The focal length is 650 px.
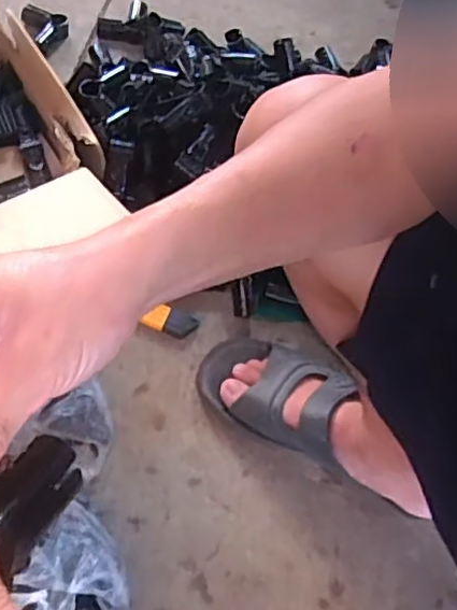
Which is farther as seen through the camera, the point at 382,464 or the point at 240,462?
the point at 240,462

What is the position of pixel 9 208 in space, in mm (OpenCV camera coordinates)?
(-245, -110, 714)

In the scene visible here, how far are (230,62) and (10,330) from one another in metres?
0.675

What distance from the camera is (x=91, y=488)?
734mm

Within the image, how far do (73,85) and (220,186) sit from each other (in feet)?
2.106

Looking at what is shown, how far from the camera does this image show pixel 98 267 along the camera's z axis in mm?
300

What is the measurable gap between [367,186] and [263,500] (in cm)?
47.7

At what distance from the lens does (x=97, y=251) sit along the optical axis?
1.001ft

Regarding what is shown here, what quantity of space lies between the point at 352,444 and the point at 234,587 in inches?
7.04

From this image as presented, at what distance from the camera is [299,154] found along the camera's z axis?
353 millimetres

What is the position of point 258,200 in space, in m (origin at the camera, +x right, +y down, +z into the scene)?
(0.016, -0.056, 0.342)

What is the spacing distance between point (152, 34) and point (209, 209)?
2.522 ft

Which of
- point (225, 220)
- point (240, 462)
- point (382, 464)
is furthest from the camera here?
point (240, 462)

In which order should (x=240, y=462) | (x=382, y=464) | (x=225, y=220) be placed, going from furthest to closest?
(x=240, y=462) > (x=382, y=464) > (x=225, y=220)

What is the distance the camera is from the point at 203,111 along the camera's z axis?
80.7 cm

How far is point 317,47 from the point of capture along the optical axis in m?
1.080

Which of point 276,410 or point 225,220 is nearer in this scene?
point 225,220

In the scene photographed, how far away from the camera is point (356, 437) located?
722 millimetres

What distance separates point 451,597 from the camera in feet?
2.515

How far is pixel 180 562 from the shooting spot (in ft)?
2.398

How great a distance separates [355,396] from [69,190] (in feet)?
1.268

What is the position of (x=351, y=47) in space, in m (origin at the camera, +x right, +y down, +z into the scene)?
(0.217, -0.447, 1.080)
